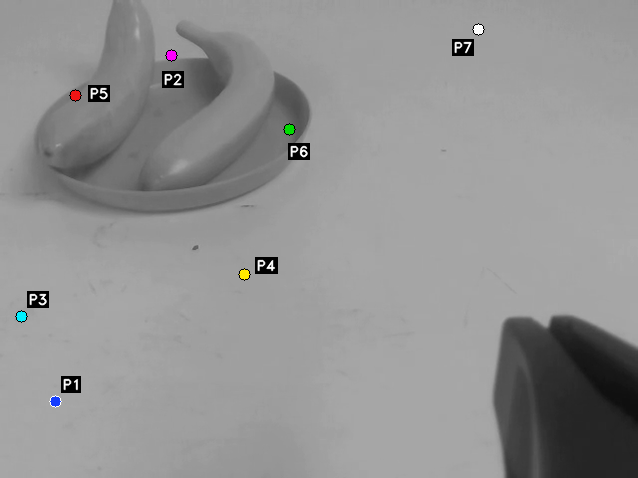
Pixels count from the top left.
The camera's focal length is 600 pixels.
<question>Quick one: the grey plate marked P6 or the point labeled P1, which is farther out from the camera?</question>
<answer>grey plate marked P6</answer>
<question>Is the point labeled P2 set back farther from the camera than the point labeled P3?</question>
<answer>yes</answer>
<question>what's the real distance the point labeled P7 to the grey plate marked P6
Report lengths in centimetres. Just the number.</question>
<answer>22.4</answer>
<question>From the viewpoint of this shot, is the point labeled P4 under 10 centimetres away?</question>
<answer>no</answer>
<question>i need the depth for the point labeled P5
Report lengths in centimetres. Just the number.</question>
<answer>39.3</answer>
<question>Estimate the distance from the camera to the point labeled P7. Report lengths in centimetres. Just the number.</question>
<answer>50.9</answer>
